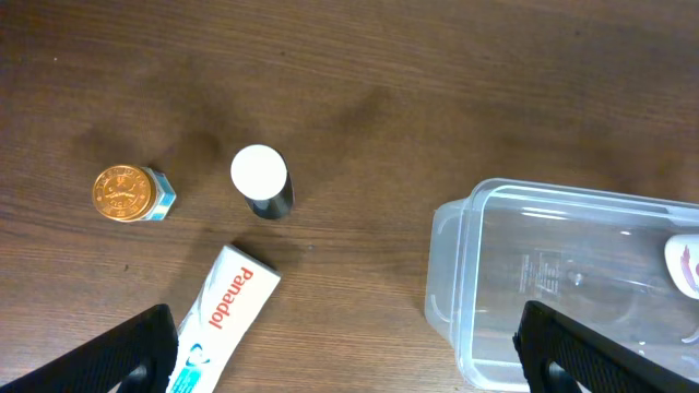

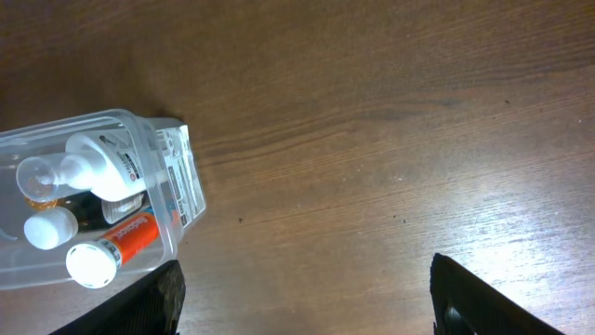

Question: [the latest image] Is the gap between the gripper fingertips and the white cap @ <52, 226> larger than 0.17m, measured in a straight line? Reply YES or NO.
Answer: YES

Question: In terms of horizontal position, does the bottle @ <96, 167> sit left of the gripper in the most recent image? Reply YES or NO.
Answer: YES

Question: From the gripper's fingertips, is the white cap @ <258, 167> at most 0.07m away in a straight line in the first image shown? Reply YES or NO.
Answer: NO

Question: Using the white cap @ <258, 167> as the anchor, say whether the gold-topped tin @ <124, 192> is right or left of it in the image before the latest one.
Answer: Left

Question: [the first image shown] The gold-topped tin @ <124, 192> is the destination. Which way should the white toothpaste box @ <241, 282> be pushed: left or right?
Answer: Left

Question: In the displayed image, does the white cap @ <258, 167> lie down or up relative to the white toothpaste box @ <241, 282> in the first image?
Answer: Up

